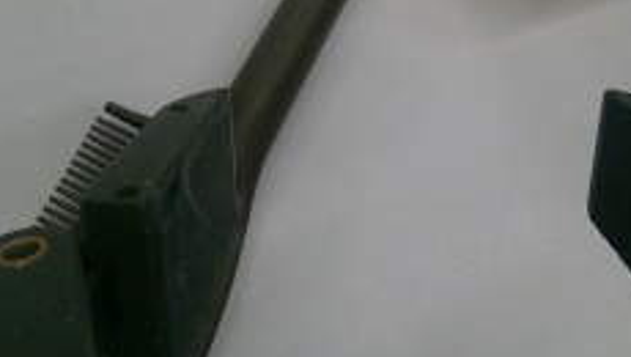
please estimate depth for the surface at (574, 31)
Around 24.9 centimeters.
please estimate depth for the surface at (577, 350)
Around 19.4 centimeters.
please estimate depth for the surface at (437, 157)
Around 20.1 centimeters.
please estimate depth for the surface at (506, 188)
Around 20.7 centimeters.
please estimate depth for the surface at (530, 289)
Around 19.5 centimeters.
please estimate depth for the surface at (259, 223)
Around 17.3 centimeters.
